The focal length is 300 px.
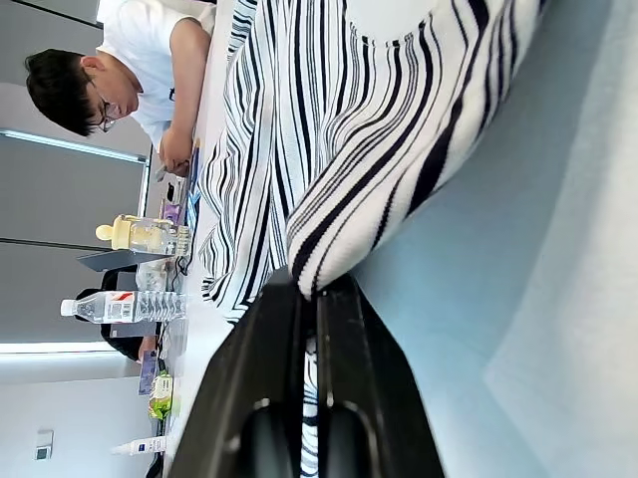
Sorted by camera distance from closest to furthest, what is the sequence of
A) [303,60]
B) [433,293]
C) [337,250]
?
[337,250] → [433,293] → [303,60]

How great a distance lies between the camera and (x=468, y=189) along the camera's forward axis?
0.097m

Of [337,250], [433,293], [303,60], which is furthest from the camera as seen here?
[303,60]

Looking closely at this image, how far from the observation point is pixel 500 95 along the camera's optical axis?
7.7 cm

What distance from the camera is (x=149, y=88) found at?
3.064 ft

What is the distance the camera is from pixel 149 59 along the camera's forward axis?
2.855 feet

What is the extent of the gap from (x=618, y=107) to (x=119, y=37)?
114.2 cm

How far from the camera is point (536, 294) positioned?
87 millimetres

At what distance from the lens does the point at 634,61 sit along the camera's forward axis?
73 millimetres

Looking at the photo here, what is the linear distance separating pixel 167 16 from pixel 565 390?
1074 millimetres

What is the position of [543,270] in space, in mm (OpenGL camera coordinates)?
(63, -4, -86)

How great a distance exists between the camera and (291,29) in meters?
0.211

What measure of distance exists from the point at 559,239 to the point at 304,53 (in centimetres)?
18.3

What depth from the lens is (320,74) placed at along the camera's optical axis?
0.567ft

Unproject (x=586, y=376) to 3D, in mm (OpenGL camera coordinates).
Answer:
(68, -31, -77)

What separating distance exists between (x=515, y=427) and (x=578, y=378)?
23 mm

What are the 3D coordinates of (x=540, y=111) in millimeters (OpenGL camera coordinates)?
(64, 42, -88)

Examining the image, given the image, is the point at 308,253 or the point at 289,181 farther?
the point at 289,181

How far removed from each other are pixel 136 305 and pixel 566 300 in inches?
27.73

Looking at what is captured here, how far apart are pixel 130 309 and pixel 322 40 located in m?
0.634

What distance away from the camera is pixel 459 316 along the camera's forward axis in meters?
0.100

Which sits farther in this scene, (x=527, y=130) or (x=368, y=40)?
(x=368, y=40)

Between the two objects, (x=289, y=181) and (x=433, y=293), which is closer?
(x=433, y=293)
